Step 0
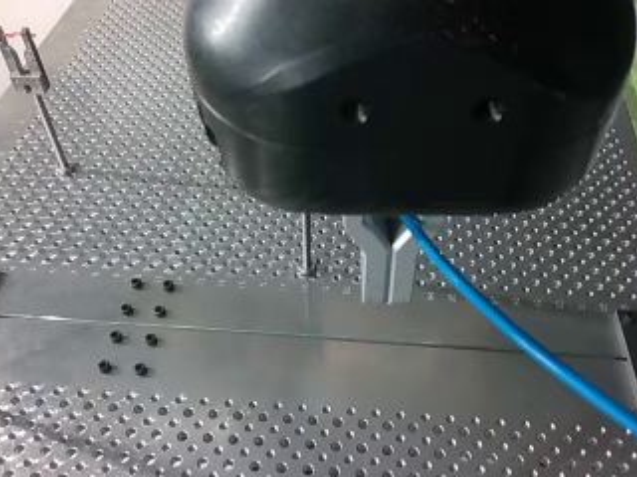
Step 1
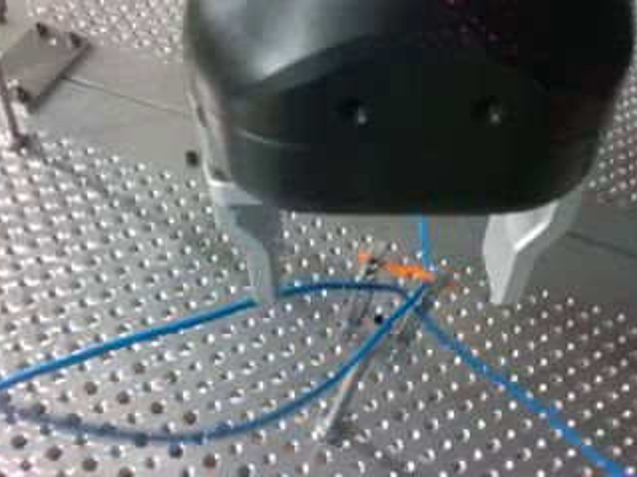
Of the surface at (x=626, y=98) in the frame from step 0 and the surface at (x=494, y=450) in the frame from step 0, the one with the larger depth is the surface at (x=626, y=98) in the frame from step 0.
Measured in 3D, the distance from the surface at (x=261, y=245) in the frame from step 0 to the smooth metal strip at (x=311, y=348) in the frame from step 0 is 13.3cm.
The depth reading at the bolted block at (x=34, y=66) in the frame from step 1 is 50.8cm.
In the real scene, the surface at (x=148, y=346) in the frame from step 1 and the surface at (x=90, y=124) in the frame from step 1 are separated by 20.5cm, point to point.
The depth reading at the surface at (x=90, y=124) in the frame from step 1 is 48.5cm.
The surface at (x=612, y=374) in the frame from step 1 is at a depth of 41.9cm.
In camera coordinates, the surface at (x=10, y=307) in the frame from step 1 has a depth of 38.1cm.
